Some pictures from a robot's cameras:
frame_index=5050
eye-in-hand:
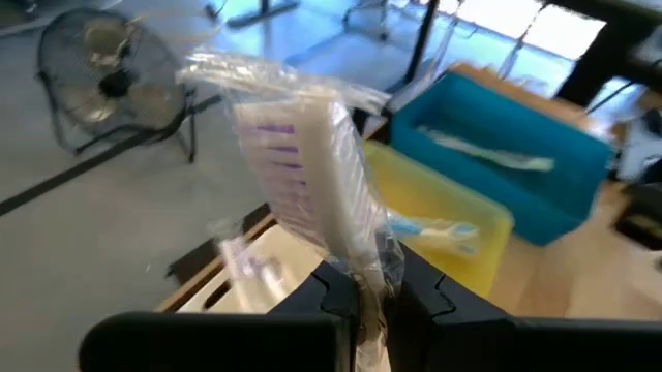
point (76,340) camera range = 1.02 meters
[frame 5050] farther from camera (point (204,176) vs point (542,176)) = point (204,176)
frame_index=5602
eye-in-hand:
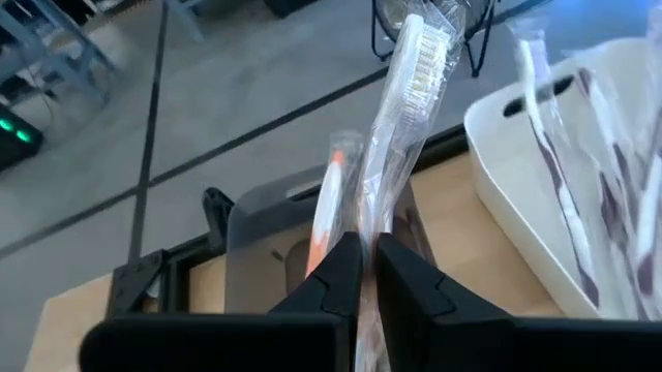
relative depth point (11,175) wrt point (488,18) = 0.97 meters
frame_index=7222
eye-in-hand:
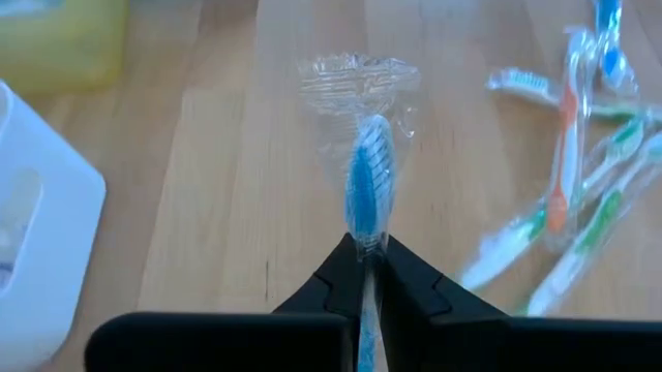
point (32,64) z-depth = 0.22 meters
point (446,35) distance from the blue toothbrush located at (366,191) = 0.24 meters
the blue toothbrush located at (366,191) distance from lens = 0.09 meters
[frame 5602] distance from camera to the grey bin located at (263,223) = 0.32 meters
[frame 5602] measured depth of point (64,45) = 2.80 meters
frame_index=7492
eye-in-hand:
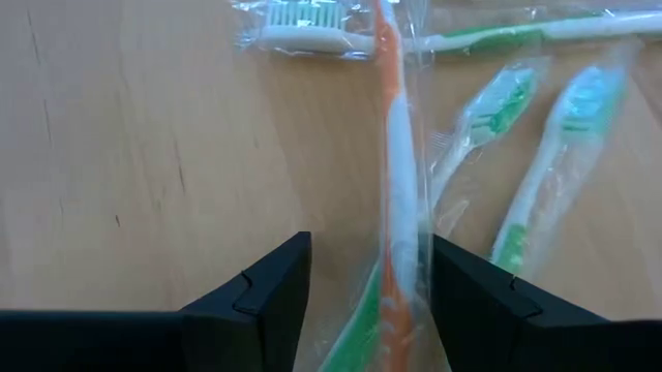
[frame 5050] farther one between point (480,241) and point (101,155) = point (101,155)
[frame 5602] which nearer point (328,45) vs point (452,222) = point (452,222)
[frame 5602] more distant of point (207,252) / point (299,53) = point (299,53)
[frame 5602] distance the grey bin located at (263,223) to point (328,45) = 1.93 meters
